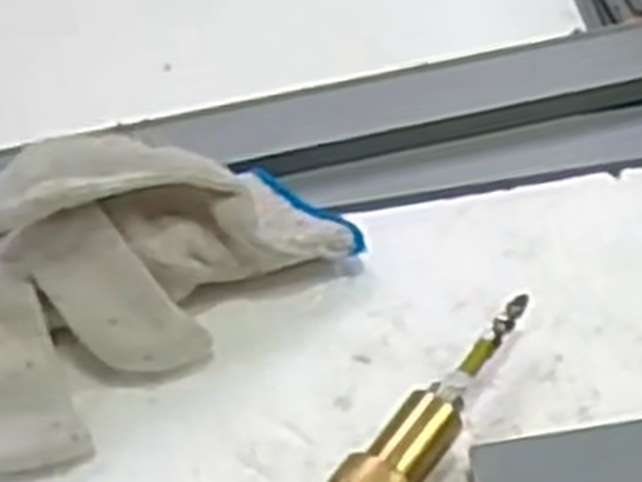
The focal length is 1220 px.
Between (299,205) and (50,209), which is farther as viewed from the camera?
(299,205)

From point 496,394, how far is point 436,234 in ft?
0.229

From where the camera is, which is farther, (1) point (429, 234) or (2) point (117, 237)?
(1) point (429, 234)

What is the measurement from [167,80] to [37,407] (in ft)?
0.628

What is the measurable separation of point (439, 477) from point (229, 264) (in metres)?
0.096

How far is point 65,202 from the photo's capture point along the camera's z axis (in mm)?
351

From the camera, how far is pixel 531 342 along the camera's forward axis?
0.371m

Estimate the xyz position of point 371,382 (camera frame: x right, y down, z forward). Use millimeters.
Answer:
(15, 43, 370)

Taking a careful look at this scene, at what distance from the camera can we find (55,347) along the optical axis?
37.3 centimetres

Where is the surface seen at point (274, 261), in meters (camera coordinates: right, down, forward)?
(-0.014, 0.006, 0.387)

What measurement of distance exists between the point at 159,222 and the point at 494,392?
11.4 centimetres

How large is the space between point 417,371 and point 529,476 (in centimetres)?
5.7

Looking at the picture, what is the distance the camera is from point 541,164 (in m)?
0.433

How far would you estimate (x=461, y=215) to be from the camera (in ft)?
1.361

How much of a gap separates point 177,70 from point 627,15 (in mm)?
188

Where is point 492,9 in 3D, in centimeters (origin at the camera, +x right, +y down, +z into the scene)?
(7.6, -10.3, 53.3)

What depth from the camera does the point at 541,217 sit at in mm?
407

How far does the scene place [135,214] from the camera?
1.230ft

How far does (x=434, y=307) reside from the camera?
38.8 centimetres

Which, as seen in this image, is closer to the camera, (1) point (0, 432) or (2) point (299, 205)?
(1) point (0, 432)

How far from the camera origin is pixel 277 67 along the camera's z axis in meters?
0.524
